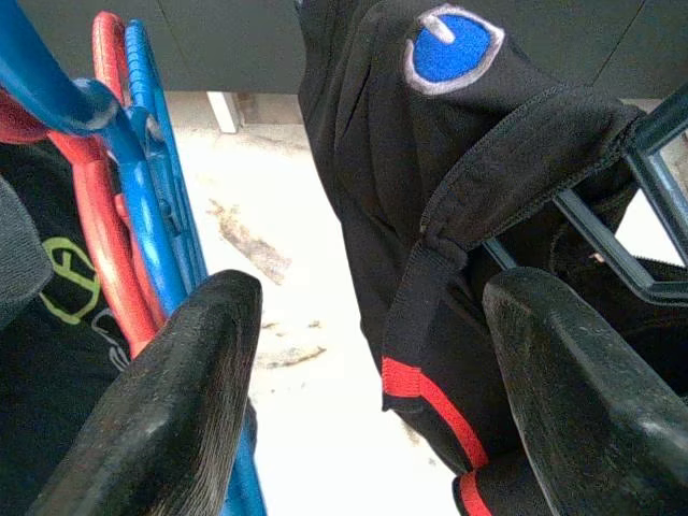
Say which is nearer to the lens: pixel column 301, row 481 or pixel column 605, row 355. Pixel column 605, row 355 is closest.
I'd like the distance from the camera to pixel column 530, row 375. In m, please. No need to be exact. Roughly 0.08 metres from the viewpoint.
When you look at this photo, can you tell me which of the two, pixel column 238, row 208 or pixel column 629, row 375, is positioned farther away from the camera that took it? Pixel column 238, row 208.
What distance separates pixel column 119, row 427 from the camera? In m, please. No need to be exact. Somewhere near 0.06 metres.
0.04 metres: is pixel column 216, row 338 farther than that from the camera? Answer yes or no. yes
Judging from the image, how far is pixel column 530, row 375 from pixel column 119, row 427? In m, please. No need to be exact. It comes to 0.07 metres.
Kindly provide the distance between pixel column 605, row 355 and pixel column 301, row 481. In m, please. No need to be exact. Around 0.81 metres.
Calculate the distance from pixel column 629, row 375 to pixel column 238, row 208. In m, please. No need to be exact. 0.97 metres or so.
